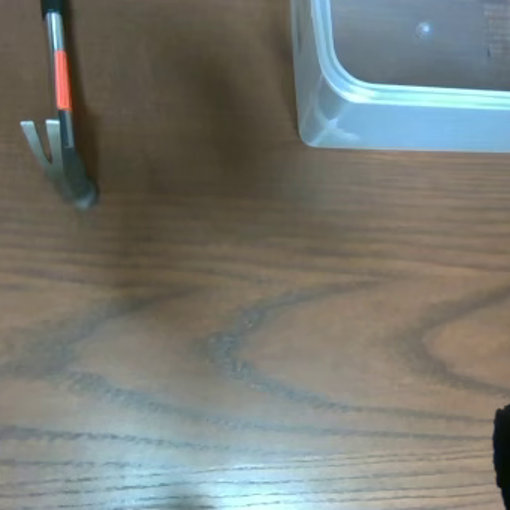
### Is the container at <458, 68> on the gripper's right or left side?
Right.

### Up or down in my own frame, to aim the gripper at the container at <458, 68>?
Up.

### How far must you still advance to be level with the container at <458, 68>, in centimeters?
Roughly 25.9 centimeters.

